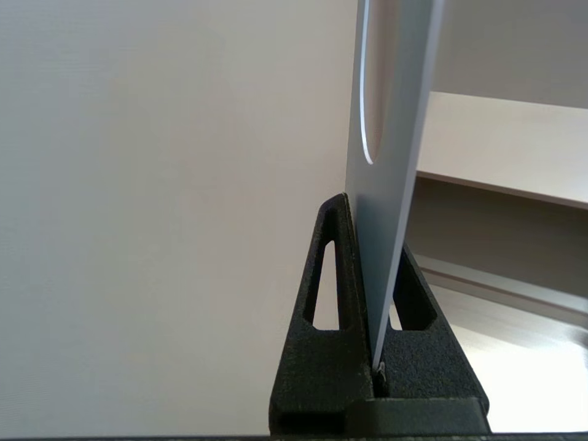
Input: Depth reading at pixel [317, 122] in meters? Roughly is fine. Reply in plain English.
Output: Close to 0.66m.
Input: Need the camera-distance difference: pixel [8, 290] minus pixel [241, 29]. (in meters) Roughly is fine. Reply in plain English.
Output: Depth difference is -0.17m.
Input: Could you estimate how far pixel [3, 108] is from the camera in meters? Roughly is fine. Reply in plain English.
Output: About 0.25m from the camera.
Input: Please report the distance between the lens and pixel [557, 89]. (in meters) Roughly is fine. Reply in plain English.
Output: Pixel [557, 89] sits about 1.13m away.
